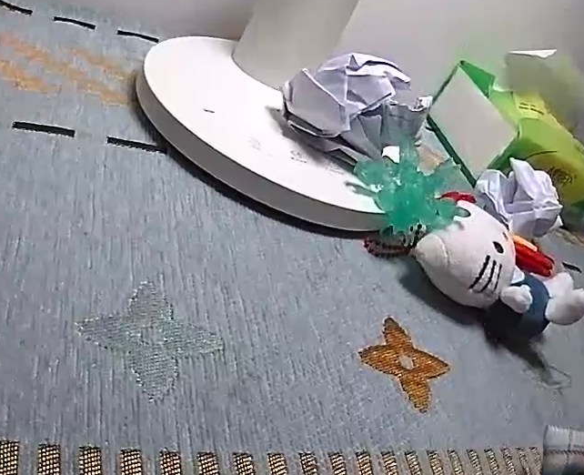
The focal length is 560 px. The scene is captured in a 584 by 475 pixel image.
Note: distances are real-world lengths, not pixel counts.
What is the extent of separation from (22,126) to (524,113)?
0.321 metres

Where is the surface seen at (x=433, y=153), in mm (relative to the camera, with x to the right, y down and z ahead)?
(103, -62, 395)

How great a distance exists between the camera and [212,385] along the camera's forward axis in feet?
0.513

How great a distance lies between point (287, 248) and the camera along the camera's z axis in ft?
0.733

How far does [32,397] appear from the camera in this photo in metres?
0.126

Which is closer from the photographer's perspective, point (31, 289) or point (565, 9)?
point (31, 289)

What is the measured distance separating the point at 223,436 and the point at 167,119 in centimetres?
14.1

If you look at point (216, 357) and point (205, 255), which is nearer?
point (216, 357)

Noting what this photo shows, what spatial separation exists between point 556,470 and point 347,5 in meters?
0.238

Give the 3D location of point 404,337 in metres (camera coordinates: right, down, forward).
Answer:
(0.045, 0.038, 0.217)

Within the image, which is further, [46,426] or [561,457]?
[561,457]

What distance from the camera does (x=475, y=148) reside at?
385 millimetres

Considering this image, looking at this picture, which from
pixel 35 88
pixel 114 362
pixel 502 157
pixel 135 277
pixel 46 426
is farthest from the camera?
pixel 502 157

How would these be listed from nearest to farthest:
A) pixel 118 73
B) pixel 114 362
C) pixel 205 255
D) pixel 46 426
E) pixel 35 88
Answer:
pixel 46 426 → pixel 114 362 → pixel 205 255 → pixel 35 88 → pixel 118 73

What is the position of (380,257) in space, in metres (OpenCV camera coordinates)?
(0.040, 0.008, 0.251)

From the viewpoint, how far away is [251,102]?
0.274 m

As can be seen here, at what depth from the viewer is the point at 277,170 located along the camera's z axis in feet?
0.763

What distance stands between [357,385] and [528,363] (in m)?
0.115

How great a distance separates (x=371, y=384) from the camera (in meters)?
0.189

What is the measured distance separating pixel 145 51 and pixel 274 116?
0.315 feet

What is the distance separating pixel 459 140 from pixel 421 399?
0.840 ft

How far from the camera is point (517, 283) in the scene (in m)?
0.248

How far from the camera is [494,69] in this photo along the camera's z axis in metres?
0.425
